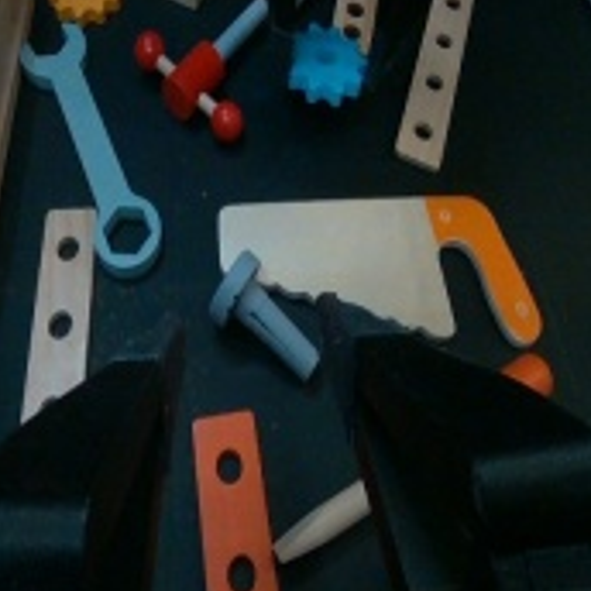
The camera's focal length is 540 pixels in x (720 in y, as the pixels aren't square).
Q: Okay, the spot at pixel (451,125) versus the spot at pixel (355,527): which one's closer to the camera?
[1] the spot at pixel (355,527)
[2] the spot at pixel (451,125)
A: [1] the spot at pixel (355,527)
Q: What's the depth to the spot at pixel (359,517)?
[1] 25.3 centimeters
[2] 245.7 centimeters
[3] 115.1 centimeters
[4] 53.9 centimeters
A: [1] 25.3 centimeters
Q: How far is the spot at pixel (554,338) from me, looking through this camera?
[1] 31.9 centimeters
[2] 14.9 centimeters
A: [1] 31.9 centimeters
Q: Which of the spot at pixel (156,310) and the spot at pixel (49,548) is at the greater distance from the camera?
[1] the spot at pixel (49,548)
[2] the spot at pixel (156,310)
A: [2] the spot at pixel (156,310)
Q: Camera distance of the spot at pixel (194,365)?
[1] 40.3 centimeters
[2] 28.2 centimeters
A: [2] 28.2 centimeters
